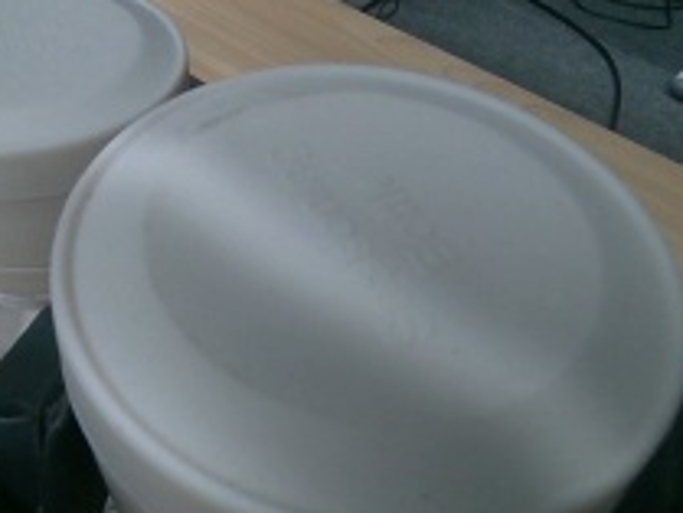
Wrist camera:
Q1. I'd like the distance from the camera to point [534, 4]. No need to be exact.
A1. I'd say 1.88 m.

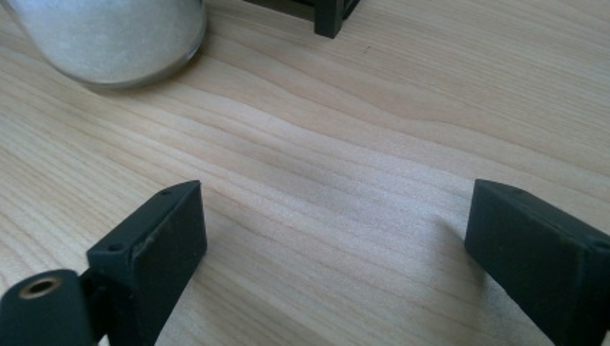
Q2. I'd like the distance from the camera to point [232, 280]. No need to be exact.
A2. I'd say 0.10 m.

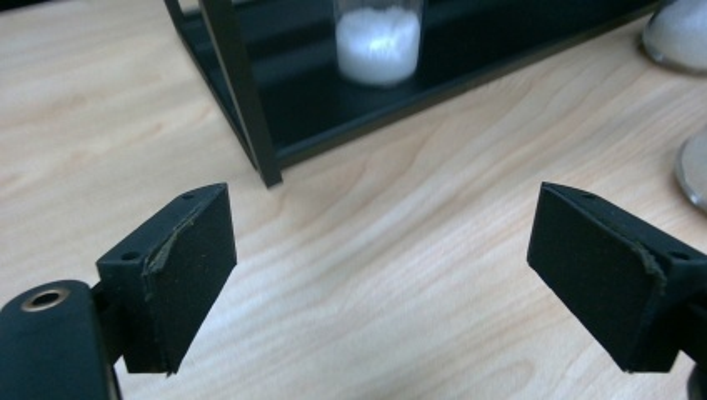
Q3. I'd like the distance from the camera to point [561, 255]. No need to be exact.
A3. I'd say 0.09 m.

